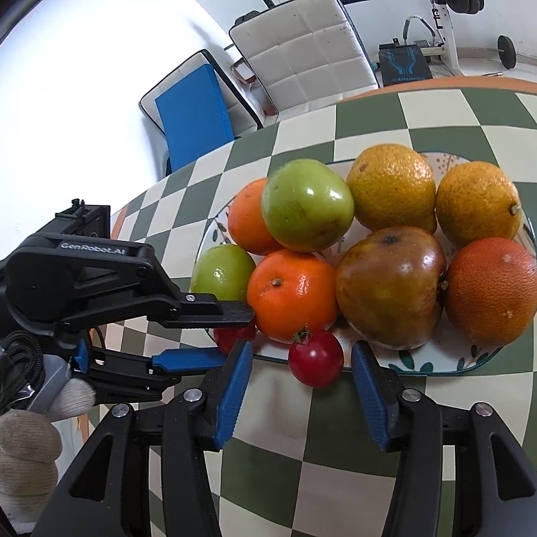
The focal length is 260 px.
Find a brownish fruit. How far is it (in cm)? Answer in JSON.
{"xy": [388, 276], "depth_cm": 10.7}
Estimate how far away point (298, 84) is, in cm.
72.4
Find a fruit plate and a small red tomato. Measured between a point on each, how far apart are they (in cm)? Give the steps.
Fruit plate: pixel (447, 353), depth ≈ 12.3 cm
Small red tomato: pixel (314, 353), depth ≈ 12.5 cm
Gap across the image ≈ 7.6 cm
Depth gap = 12.5 − 12.3 = 0.2 cm
Straight-line distance = √(gap across the image² + depth gap²) = √(7.6² + 0.2²) = 7.6 cm
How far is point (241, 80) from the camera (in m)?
1.330
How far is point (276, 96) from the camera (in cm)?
77.6
